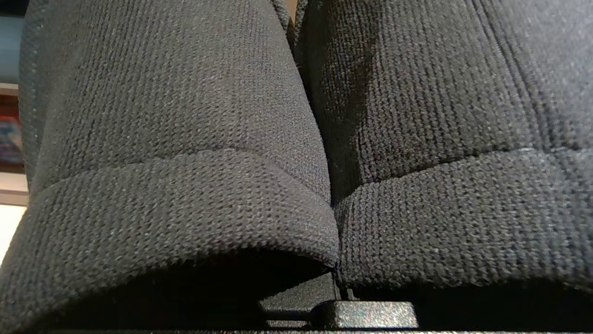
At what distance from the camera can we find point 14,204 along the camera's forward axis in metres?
0.97

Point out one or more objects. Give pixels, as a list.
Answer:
- slippers (296, 139)
